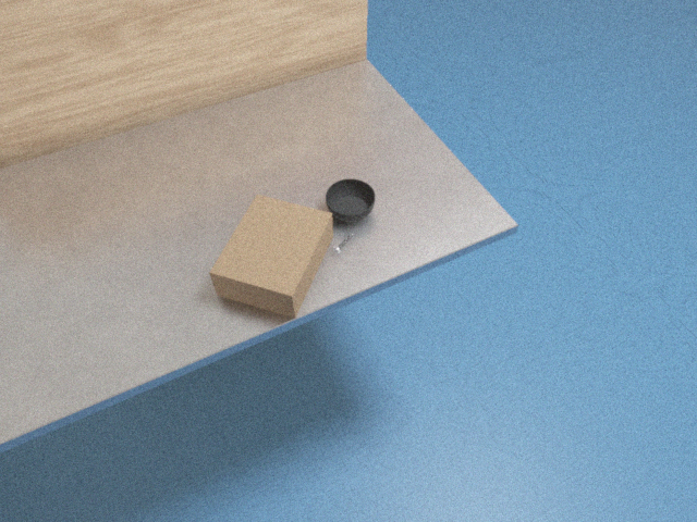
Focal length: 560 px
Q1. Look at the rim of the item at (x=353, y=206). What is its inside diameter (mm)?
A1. 102

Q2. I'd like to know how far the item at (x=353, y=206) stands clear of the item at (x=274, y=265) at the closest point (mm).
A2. 32

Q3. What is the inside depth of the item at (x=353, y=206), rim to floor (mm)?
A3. 38

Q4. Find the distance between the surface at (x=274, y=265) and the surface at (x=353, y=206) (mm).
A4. 269

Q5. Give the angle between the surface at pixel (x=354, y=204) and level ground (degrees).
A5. 0

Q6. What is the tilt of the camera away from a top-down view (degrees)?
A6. 37

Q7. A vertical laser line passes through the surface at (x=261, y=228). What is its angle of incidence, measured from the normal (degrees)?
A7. 0

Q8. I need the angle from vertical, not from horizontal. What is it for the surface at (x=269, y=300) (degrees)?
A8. 0

